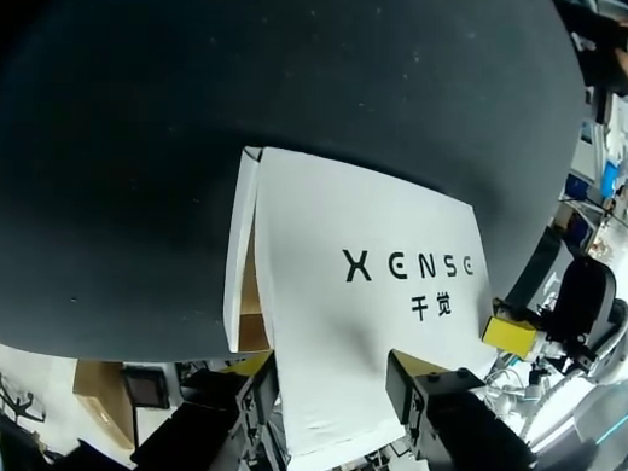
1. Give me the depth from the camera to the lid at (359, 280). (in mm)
Depth: 143 mm.
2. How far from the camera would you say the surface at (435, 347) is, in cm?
Its depth is about 15.8 cm.
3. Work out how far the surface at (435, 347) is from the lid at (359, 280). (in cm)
About 8.5 cm, straight-line.
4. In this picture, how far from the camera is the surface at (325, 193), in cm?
It's 14.3 cm away.
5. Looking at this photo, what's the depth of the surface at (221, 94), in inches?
Roughly 5.1 in.
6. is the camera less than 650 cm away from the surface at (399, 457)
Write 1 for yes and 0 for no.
1
